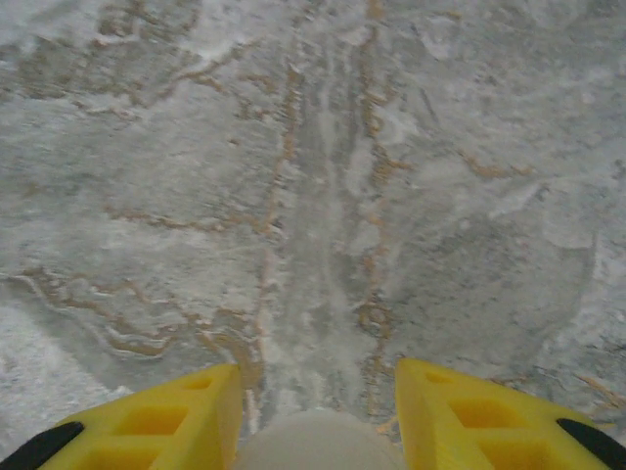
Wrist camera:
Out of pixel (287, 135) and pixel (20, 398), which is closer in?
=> pixel (287, 135)
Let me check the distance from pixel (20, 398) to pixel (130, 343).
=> about 0.072 m
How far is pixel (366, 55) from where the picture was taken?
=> about 0.118 m
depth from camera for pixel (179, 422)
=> about 0.071 m
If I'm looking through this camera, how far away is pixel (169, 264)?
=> about 0.144 m
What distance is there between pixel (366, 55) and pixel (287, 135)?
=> about 0.035 m
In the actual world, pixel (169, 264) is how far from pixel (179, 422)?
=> about 0.082 m
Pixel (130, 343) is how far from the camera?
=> about 0.150 m
